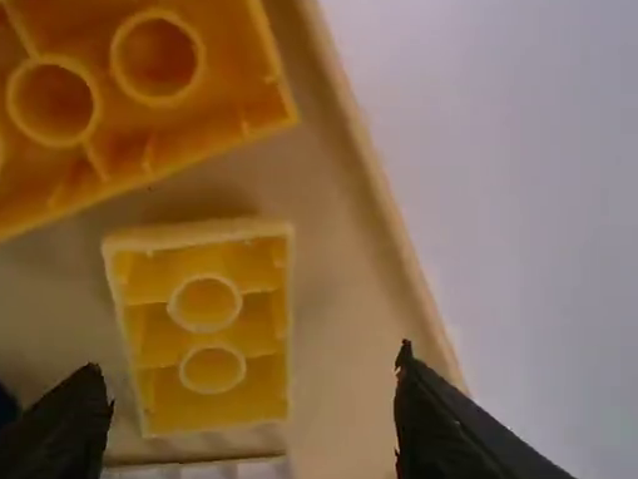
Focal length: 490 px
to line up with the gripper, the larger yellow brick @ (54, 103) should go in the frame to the right.
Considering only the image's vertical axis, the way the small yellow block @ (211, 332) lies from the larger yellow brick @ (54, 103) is down.
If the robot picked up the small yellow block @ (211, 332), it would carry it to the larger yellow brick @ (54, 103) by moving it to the left in the frame.
